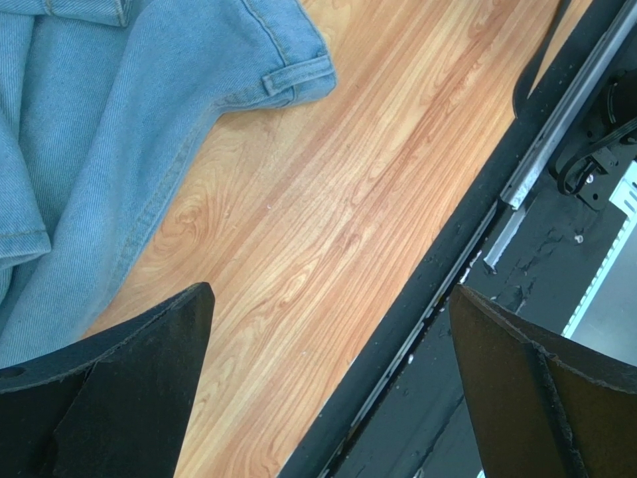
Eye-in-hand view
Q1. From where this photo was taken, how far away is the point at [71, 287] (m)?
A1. About 0.255 metres from the camera.

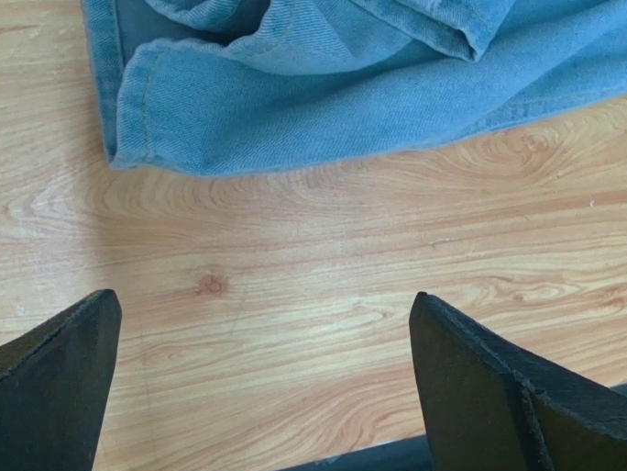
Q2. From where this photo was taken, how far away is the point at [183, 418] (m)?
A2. About 0.320 metres from the camera.

